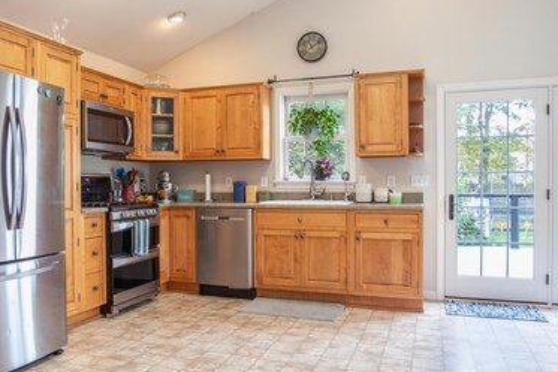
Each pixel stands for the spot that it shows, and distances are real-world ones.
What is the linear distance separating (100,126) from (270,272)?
208cm

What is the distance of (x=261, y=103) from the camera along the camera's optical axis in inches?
206

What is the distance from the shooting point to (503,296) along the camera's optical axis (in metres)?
4.90

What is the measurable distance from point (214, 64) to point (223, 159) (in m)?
1.14

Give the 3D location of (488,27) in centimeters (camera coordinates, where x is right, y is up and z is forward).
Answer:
(189, 145, 494)

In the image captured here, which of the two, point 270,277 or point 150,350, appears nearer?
point 150,350

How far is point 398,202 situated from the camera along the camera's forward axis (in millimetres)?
4869

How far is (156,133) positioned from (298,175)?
1.60 metres

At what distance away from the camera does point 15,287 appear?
2815 millimetres

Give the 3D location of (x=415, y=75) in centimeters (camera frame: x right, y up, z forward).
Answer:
(125, 103, 493)

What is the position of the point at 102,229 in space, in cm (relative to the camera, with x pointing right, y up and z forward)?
(-148, -36, 407)

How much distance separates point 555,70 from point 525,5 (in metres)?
0.65

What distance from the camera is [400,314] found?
4499mm

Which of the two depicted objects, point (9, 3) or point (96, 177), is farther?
point (96, 177)

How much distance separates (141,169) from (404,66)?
9.79 feet

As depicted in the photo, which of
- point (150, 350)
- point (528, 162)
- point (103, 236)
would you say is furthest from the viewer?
point (528, 162)

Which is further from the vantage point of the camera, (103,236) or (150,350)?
(103,236)

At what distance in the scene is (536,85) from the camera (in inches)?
190

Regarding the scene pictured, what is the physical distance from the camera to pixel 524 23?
4869 millimetres

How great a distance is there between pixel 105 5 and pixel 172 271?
2626 mm

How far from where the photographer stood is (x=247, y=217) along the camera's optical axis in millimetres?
4875

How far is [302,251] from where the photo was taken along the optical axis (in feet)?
15.7

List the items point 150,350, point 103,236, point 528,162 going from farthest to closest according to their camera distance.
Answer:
point 528,162, point 103,236, point 150,350
